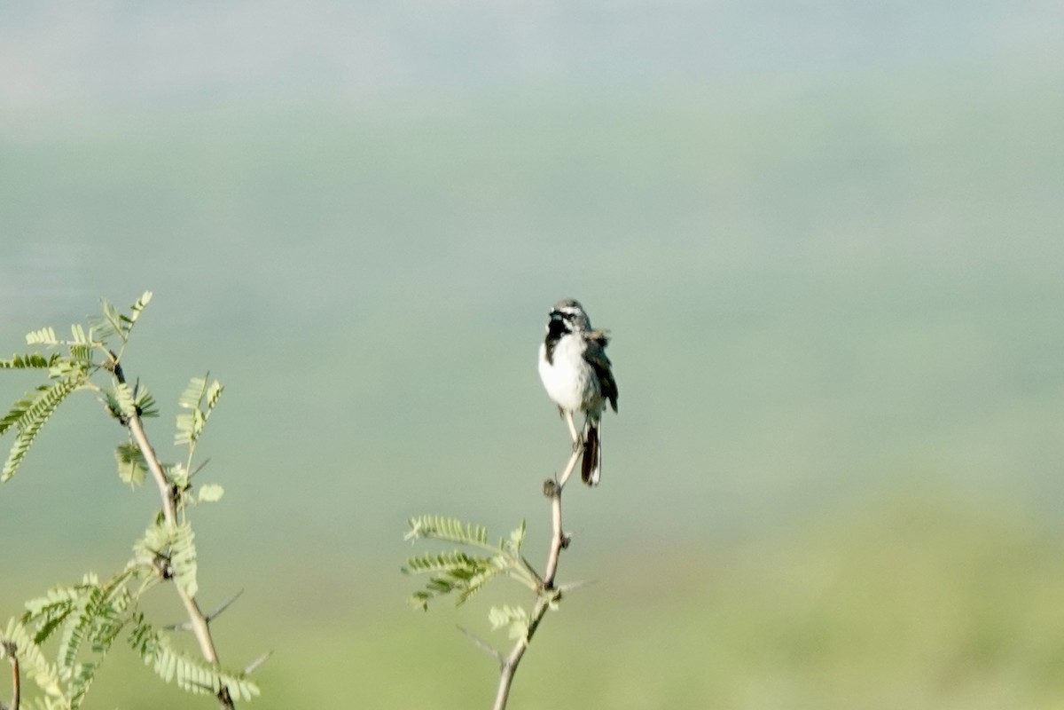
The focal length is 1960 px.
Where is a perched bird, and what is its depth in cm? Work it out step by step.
Position in the image: (578, 377)
Opposite edges: (565, 300), (597, 484)
Apparent size = sqrt((597 - 565)^2 + (484 - 300)^2) = 187 px
Physical size ≈ 12.5 cm
Distance = focal length * physical size / apparent size = 1960 * 12.5 / 187 = 131.0 cm
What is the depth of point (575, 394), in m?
1.305
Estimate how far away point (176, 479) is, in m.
0.841
